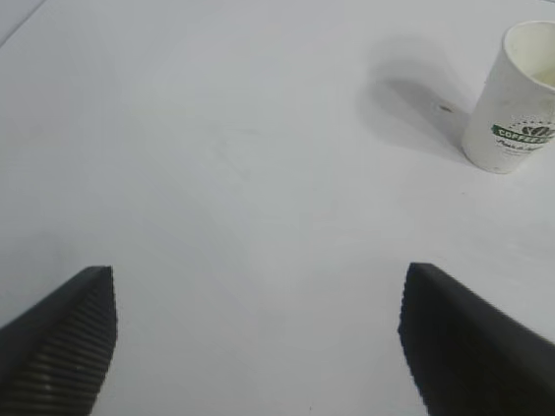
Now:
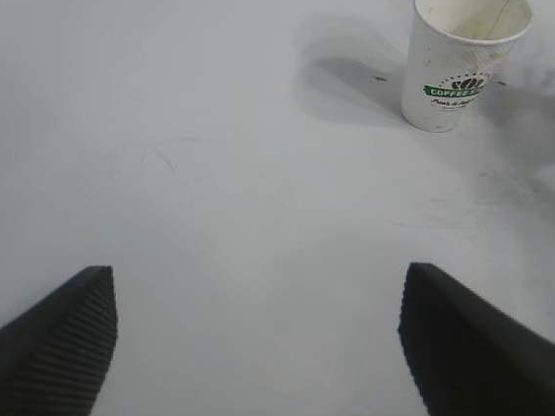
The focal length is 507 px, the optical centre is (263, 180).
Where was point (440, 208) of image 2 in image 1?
[485, 249]
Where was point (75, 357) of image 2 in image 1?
on the gripper
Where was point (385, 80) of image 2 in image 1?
[450, 111]
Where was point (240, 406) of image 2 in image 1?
[253, 403]
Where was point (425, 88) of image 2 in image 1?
[494, 127]
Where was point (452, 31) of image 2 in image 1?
[533, 76]
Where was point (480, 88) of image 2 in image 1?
[550, 137]
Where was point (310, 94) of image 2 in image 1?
[372, 111]
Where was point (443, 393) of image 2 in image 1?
on the gripper
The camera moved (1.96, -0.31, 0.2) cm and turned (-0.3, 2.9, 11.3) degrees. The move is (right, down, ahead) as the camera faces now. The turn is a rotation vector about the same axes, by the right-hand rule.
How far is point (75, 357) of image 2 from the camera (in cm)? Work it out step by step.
Match in image 1: it moves with the camera, so can't triangulate
Depth by eye ≈ 9.9 cm
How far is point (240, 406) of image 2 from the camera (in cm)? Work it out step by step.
Match in image 1: (253, 403)
Lens distortion: small
Without the rotation = (253, 403) rotated by (0.3, -2.9, -11.3) degrees = (271, 400)
Parallax in x = 271 − 240 = 31 px
Pixels from centre = 271 − 263 = 8 px
Depth = (focal length × move right − pixels from centre × move ahead) ÷ parallax = (507 × 1.96 − 8 × 0.2) ÷ 31 = (993.72 − 1.6) ÷ 31 = 992.12 ÷ 31 = 32.0 cm
